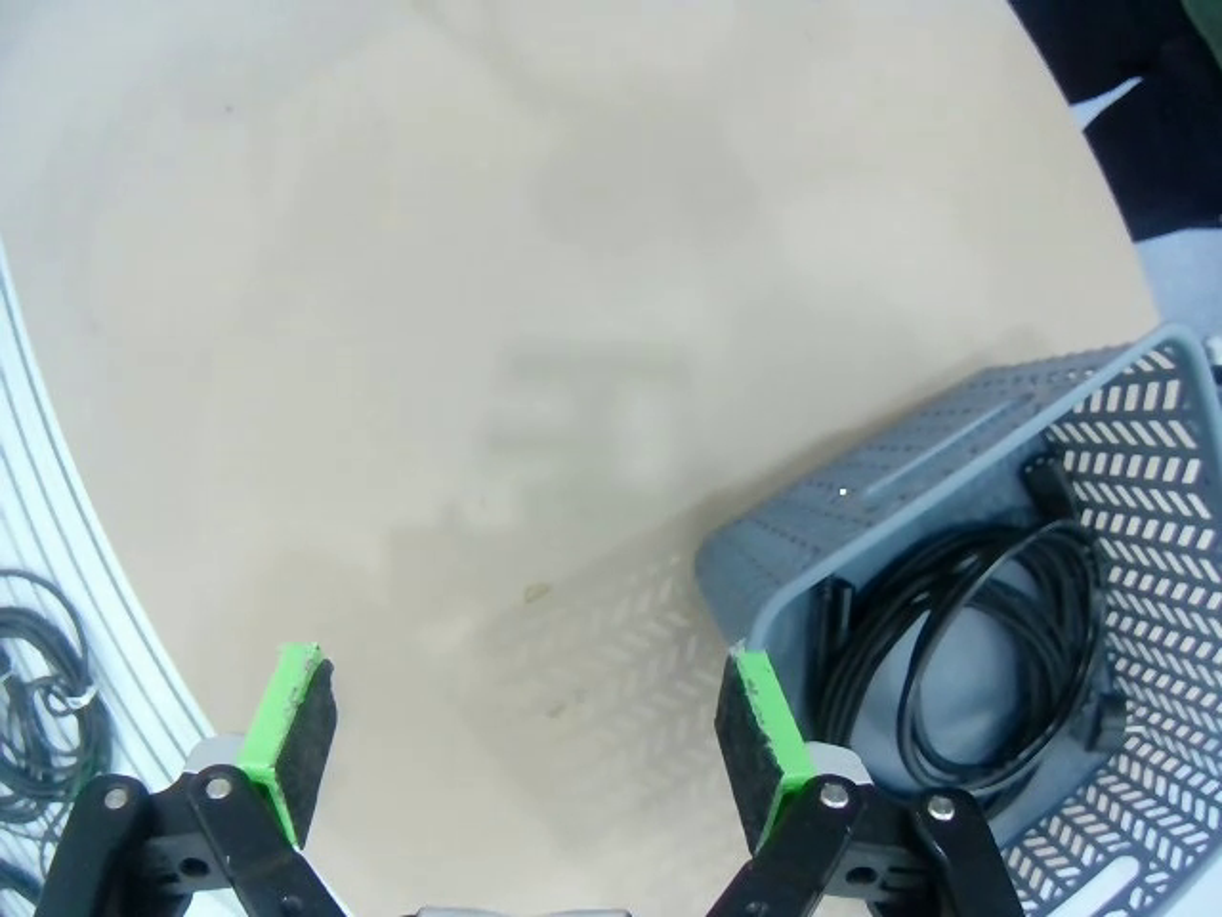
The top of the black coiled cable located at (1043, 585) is 50 mm above the work surface.
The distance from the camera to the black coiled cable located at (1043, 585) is 322 mm.
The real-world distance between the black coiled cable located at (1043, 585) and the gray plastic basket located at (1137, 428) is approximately 107 mm.
